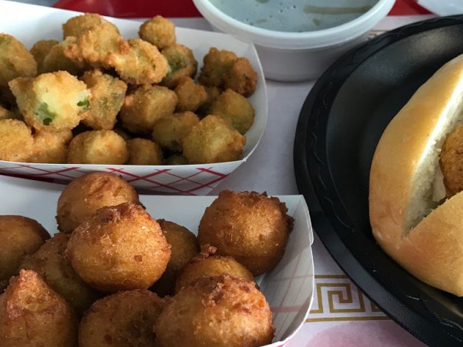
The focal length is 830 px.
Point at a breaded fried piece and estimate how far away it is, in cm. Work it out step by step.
Pixel: (214, 318)
Edge pixels: (155, 331), (269, 308)
Size in pixels = √((269 − 155)² + (331 − 308)²) = 116 px
True size ≈ 4.2 cm
Distance = focal length × true size / size in pixels = 830 × 4.2 / 116 = 30.1 cm
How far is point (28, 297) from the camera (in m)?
0.314
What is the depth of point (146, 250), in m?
0.327
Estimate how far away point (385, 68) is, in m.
0.441
